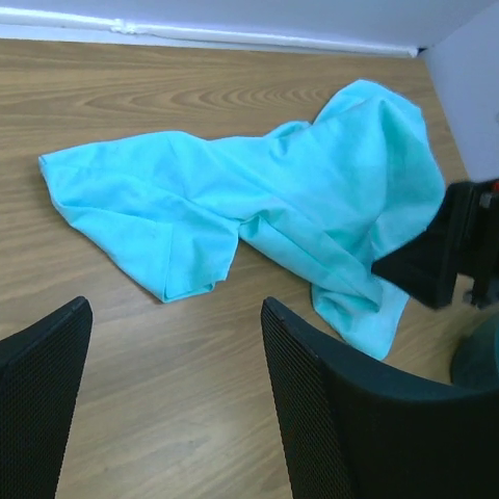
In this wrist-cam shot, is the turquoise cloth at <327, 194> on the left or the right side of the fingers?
Right.
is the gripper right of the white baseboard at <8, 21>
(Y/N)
Y.
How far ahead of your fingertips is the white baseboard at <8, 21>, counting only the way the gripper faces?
0.31 m.
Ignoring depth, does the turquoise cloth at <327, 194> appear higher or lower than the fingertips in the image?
Higher.
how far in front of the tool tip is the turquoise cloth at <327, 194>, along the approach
0.25 m.
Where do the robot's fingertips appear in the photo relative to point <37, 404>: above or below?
Above.
